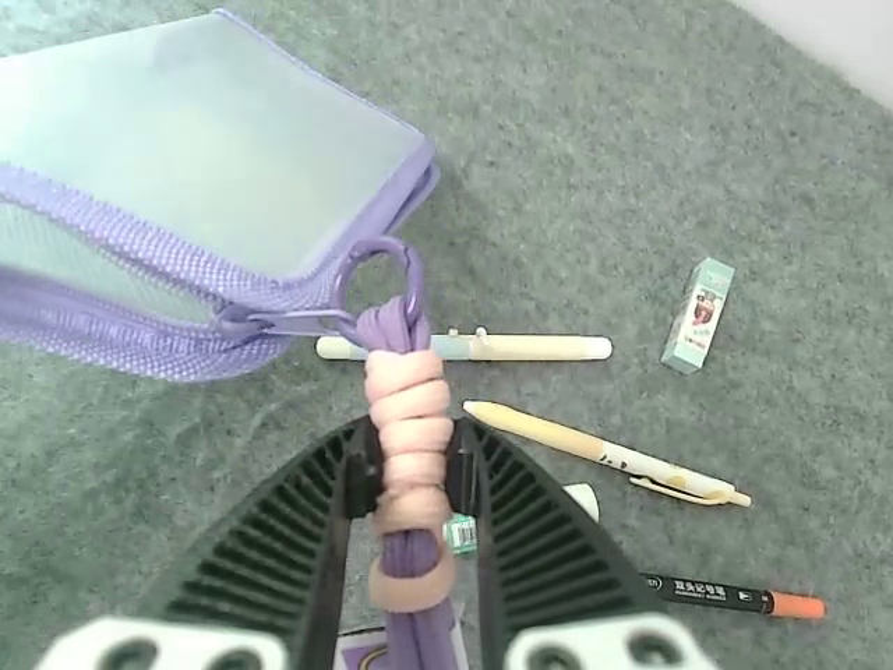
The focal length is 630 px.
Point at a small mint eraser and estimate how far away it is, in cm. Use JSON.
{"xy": [687, 348], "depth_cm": 31.7}
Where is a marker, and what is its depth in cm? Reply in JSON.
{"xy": [773, 603], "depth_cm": 28.3}
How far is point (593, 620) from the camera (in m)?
0.08
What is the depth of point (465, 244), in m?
0.33
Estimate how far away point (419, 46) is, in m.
0.36
